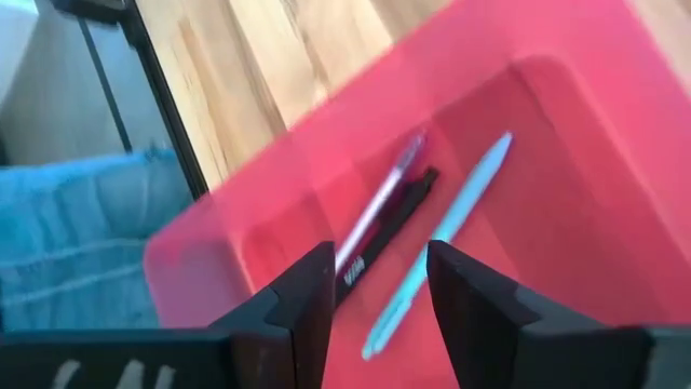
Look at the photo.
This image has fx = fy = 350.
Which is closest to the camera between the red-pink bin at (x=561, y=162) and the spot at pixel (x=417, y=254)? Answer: The red-pink bin at (x=561, y=162)
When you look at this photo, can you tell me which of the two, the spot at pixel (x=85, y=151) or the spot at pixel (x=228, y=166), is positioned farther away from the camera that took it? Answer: The spot at pixel (x=85, y=151)
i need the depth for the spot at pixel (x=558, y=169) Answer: ~15.2 cm
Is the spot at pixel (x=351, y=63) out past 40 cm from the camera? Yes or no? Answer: No
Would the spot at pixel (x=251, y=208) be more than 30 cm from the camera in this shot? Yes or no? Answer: No
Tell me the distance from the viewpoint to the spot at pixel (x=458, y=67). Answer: ~15.6 cm
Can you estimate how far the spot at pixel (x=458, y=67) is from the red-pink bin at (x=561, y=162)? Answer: ~6.1 cm
